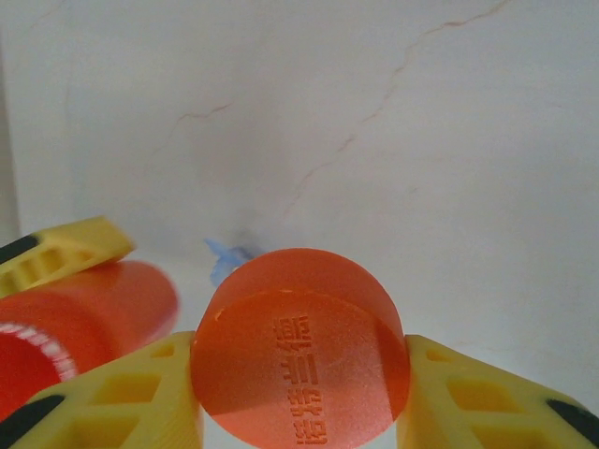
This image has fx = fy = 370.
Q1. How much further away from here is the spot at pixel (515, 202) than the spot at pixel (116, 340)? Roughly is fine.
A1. It's 9 cm deeper.

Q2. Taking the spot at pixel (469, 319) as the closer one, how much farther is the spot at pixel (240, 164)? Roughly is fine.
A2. 9 cm more distance.

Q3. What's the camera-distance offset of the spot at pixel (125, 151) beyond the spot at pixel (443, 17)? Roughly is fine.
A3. Looks like 20 cm.

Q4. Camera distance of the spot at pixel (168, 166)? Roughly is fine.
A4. It's roughly 39 cm from the lens.

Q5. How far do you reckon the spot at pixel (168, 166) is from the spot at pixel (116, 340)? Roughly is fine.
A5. That's roughly 29 cm.

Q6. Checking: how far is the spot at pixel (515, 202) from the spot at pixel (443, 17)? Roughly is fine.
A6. About 12 cm apart.

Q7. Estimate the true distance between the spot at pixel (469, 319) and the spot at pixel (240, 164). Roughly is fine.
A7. Best guess: 23 cm.

